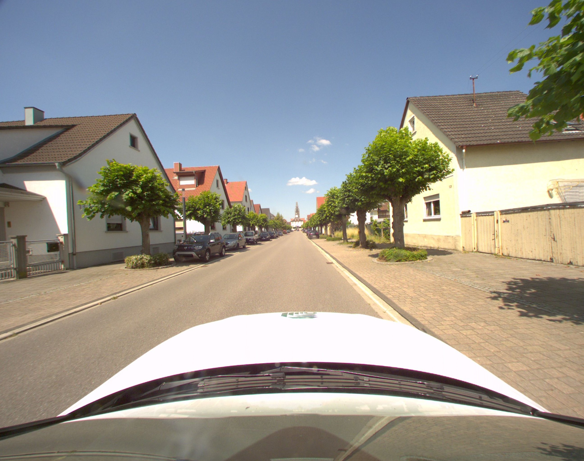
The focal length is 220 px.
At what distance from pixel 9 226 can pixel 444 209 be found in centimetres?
2119

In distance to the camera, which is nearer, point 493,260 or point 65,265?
point 493,260

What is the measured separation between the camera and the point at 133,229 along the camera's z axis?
1408cm

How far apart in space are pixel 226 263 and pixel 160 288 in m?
4.75

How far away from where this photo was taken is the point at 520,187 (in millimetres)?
10124

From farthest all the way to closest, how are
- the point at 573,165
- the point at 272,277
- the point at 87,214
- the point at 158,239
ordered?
the point at 158,239 → the point at 573,165 → the point at 87,214 → the point at 272,277

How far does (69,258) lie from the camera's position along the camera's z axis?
33.4 ft

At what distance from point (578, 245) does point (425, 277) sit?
4162 mm

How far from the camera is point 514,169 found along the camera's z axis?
1011 centimetres

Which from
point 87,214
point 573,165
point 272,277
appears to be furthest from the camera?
point 573,165

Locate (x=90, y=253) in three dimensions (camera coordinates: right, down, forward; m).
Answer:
(-10.53, 1.21, 11.22)

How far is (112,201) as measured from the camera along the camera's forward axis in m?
9.25

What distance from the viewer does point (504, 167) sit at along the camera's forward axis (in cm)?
1012

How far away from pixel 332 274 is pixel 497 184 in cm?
925

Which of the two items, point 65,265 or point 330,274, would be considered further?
point 65,265

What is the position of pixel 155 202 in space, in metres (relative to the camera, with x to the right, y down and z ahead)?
(-6.53, -1.22, 10.16)

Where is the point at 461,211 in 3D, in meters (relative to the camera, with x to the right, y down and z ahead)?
(7.68, -0.82, 10.11)

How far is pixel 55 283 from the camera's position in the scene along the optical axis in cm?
788

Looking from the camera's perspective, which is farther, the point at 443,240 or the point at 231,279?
the point at 443,240

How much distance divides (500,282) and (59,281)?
13741mm

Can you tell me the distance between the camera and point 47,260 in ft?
33.7

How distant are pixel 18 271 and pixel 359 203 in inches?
631

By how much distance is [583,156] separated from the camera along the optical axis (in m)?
10.0
